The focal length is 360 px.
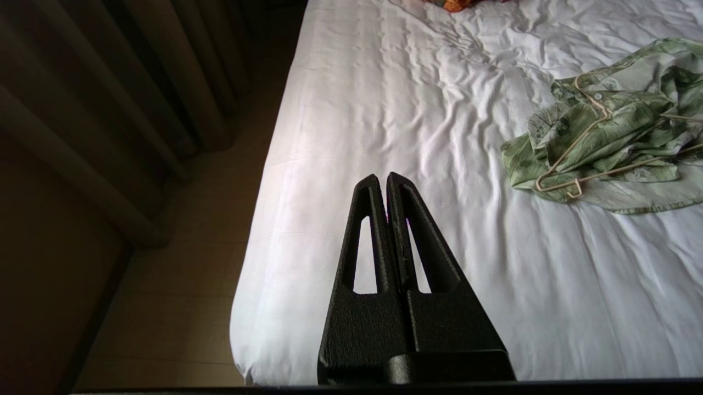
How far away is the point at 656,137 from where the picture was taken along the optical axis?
598 millimetres

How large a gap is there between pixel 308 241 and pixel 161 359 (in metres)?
0.783

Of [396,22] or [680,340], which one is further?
[396,22]

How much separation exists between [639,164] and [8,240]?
4.395 feet

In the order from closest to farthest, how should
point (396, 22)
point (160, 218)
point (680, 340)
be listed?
1. point (680, 340)
2. point (396, 22)
3. point (160, 218)

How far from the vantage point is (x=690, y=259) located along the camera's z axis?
1.678ft

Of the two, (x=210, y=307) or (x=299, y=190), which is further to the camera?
(x=210, y=307)

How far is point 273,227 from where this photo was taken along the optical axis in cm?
58.7

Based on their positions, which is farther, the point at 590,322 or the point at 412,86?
the point at 412,86

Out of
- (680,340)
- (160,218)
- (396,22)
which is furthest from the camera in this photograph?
(160,218)

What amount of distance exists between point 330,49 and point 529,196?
58.4cm

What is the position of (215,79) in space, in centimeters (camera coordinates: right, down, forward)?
(-54.2, -49.1, 140.6)

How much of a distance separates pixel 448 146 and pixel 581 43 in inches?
18.32

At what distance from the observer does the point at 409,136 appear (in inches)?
27.20

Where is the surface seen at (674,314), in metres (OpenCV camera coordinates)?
(0.435, 0.151, 0.468)

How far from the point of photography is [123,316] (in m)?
1.114

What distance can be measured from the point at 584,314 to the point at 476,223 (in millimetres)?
191

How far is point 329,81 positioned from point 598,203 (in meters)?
0.581

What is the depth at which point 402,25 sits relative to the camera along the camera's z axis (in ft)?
2.978

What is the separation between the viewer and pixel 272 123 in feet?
5.211

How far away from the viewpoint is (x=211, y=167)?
1.463m

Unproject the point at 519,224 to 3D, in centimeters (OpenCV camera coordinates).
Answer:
(27.0, 3.6, 56.4)

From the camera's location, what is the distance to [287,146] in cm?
70.0
